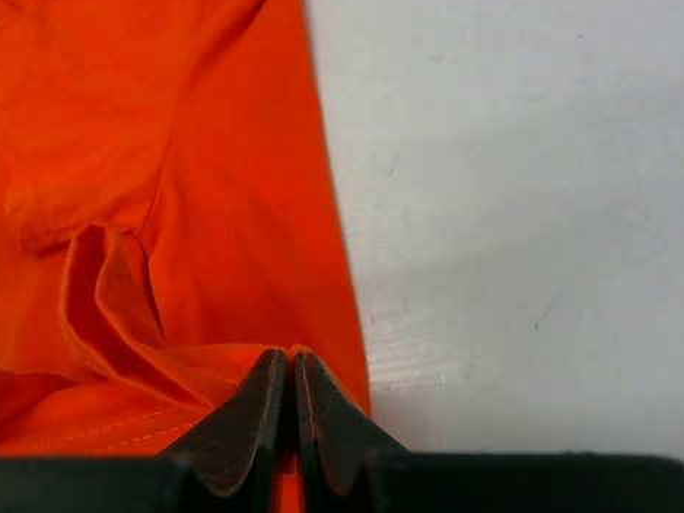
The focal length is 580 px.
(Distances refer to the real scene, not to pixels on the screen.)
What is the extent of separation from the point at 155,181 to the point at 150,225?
0.077 ft

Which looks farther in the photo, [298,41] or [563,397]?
[298,41]

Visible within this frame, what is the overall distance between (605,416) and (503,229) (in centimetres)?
9.0

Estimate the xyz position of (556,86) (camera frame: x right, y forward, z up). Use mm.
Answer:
(100, 283, 80)

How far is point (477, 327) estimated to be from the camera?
0.852ft

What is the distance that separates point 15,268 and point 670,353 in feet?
1.06

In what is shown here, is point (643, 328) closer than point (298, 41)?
Yes

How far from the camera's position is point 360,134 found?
0.29m

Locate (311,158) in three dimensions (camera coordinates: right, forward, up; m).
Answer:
(-0.016, 0.290, 0.049)

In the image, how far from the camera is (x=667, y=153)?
267 millimetres

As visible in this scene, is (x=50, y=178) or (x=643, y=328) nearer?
(x=643, y=328)

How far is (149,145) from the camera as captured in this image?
0.989 feet

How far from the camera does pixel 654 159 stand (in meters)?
0.27

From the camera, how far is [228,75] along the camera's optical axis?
30.9 centimetres

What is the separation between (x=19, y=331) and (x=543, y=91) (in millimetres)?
292

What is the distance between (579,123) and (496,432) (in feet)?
0.48

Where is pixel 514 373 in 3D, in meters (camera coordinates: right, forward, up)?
(0.074, 0.252, -0.051)

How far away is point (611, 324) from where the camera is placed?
0.826ft

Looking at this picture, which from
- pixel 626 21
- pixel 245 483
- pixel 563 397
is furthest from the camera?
pixel 626 21

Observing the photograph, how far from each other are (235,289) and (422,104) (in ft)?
0.42

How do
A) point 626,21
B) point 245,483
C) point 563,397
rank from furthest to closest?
point 626,21
point 563,397
point 245,483

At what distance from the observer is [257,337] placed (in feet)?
0.88

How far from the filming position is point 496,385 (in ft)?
0.83
